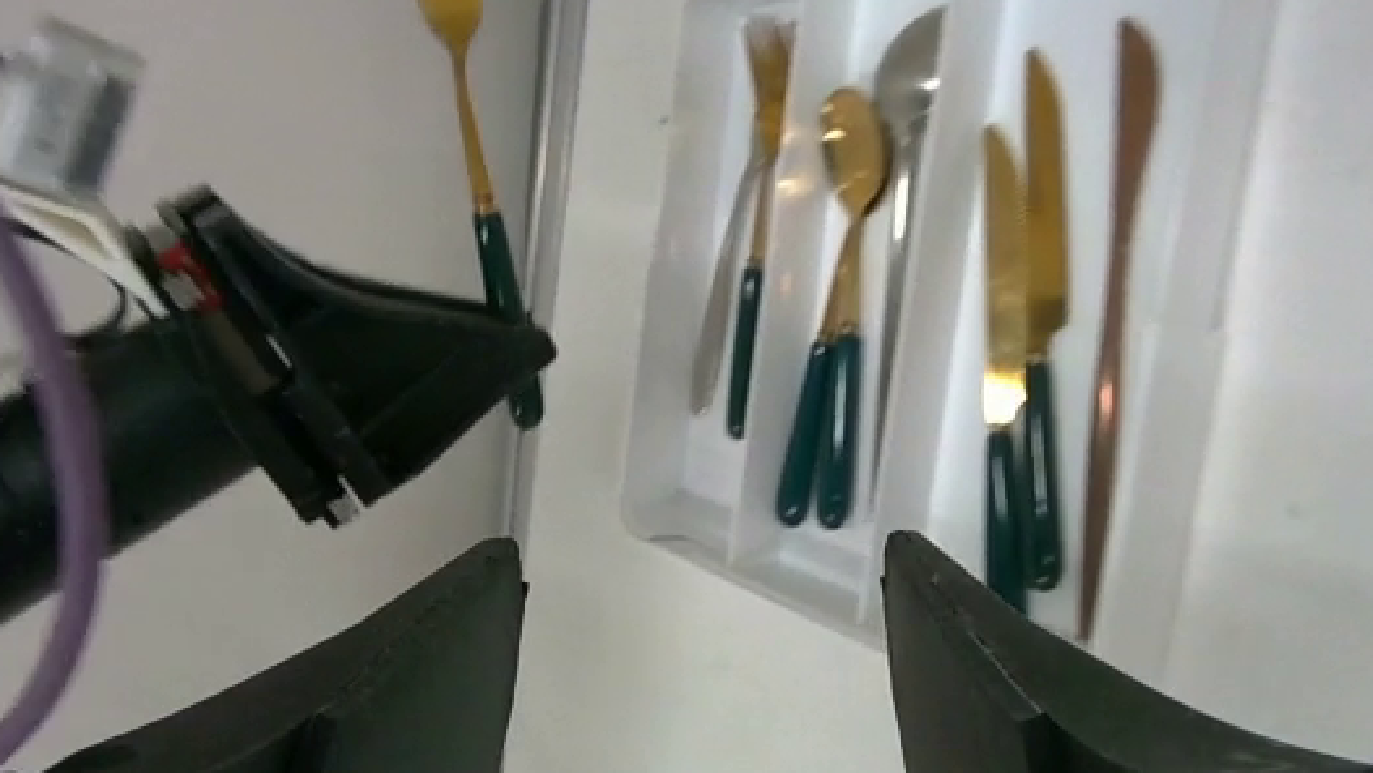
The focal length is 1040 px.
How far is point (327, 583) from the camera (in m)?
0.729
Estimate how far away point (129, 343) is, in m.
0.294
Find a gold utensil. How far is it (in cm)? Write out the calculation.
Position in the image: (818, 466)
Edges: (816, 492), (859, 92)
Size in the image = sqrt((859 - 816)^2 + (492 - 92)^2) = 402 px
Actual size ≈ 17.0 cm
Depth = focal length * actual size / size in the image = 1040 * 17.0 / 402 = 44.0 cm
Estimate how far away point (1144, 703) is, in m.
0.084
